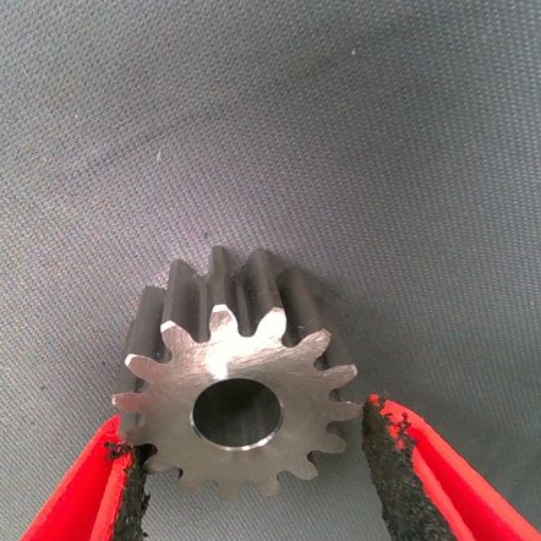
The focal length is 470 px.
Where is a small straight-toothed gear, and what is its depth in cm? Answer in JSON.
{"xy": [238, 360], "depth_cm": 7.5}
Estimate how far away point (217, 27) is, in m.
0.08
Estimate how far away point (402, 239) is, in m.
0.10
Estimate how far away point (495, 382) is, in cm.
11.2
